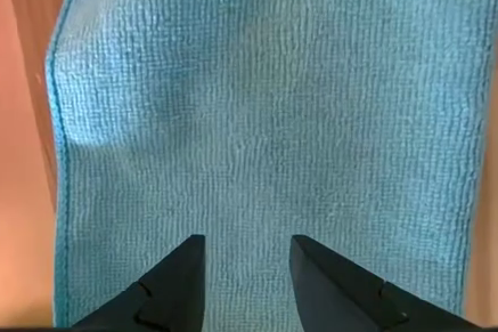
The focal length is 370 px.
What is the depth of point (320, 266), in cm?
8.3
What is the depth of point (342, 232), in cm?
13.5
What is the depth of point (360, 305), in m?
0.066
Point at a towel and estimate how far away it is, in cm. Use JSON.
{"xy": [275, 142], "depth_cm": 13.3}
